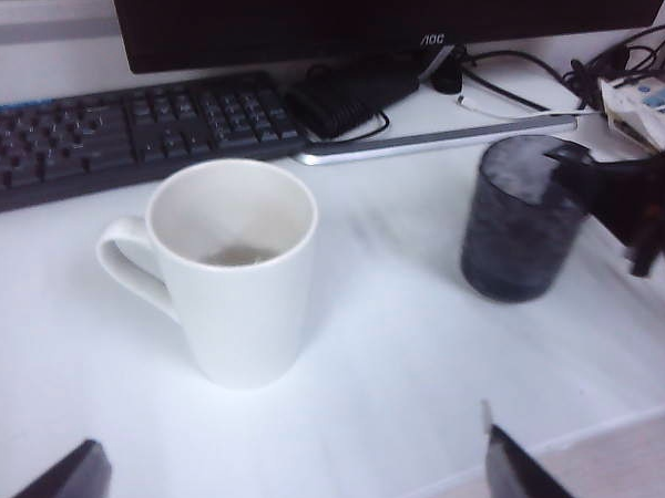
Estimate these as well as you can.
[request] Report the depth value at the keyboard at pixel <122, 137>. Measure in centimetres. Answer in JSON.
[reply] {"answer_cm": 44}
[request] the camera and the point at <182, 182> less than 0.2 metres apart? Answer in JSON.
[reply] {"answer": false}
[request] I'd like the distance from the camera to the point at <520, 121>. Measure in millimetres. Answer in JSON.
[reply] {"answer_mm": 549}
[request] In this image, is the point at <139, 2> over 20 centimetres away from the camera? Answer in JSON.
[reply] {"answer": true}
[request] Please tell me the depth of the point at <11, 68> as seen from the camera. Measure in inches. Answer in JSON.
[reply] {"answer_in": 18}
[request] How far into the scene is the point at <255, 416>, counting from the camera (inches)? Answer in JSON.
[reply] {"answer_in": 12}
